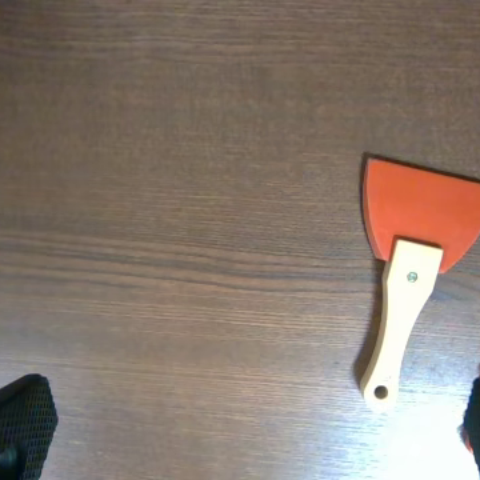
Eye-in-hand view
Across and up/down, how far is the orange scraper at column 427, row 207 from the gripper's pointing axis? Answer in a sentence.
The gripper should go 0.123 meters to the right and 0.039 meters down.

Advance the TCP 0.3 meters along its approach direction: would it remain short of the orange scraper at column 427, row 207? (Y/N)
N

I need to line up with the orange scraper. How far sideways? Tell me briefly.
0.123 meters to the right.

